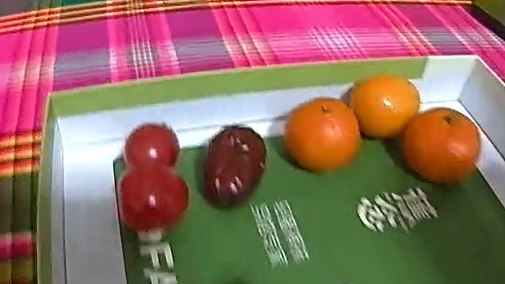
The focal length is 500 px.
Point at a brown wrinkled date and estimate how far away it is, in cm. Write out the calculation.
Location: (236, 154)
Endpoints: (231, 206), (236, 126)
Apparent span = √((236 − 231)² + (206 − 126)²) = 80 px
Physical span ≈ 3.7 cm
Distance from the camera = focal length × physical span ÷ apparent span = 500 × 3.7 ÷ 80 = 23.1 cm
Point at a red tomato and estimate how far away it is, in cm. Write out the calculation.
Location: (152, 191)
Endpoints: (118, 200), (188, 193)
Apparent span = √((188 − 118)² + (200 − 193)²) = 70 px
Physical span ≈ 3.0 cm
Distance from the camera = focal length × physical span ÷ apparent span = 500 × 3.0 ÷ 70 = 21.4 cm
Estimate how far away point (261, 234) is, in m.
0.215
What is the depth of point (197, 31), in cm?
32.7
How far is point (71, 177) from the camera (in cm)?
22.6
